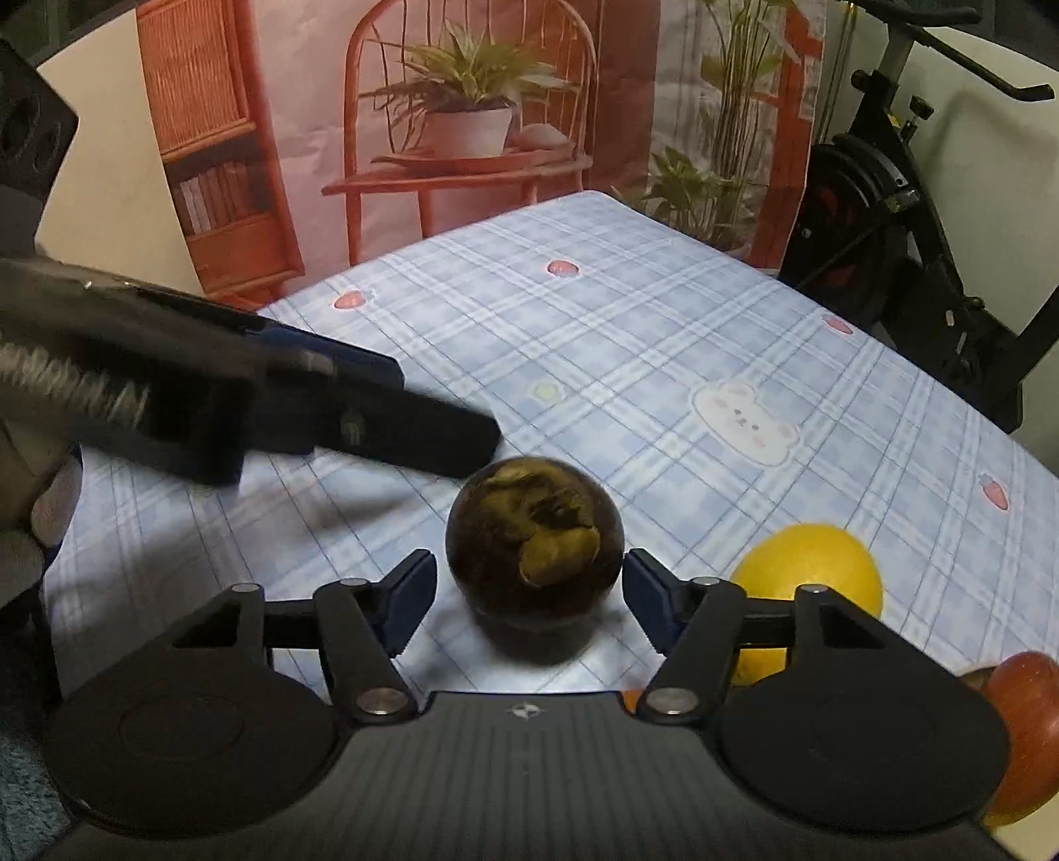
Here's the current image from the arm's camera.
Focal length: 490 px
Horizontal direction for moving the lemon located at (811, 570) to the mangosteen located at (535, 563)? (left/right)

left

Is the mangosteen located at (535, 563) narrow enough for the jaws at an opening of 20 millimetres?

no

